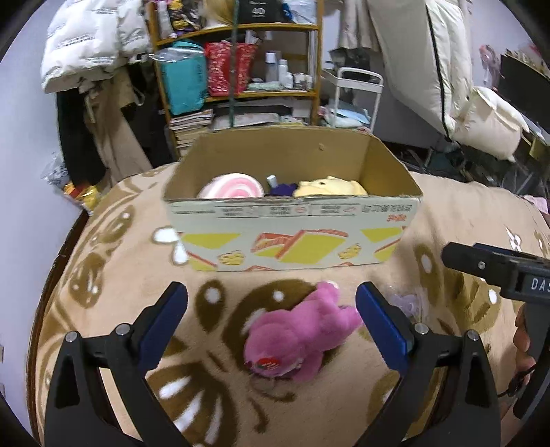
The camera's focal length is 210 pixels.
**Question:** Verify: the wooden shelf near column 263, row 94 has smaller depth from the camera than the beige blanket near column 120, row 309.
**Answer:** No.

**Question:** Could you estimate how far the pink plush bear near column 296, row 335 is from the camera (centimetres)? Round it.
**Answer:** 16 cm.

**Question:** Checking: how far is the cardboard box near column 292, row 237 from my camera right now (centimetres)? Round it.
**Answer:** 19 cm.

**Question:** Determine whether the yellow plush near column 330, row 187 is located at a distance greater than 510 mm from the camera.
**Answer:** No.

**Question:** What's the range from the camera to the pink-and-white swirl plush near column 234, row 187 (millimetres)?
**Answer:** 216 mm.

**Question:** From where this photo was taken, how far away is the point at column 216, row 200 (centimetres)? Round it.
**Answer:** 16 cm.

